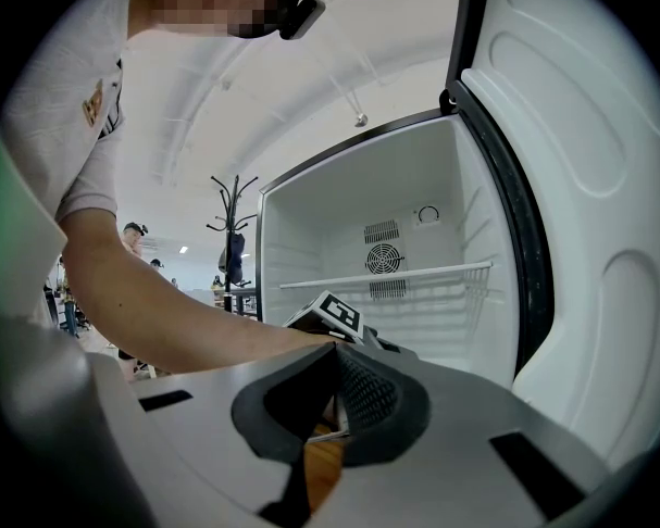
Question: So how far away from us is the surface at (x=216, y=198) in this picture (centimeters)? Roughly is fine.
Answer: 419 centimeters.

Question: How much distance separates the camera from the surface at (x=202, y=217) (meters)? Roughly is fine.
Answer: 4.31 meters.

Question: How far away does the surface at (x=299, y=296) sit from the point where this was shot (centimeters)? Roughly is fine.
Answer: 41 centimeters.

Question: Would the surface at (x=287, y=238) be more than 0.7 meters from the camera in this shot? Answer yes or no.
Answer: No.

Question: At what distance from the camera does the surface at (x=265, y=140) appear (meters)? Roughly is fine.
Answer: 2.91 meters.

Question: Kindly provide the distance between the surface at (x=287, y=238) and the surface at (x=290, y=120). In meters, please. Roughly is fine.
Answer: 3.53 meters.

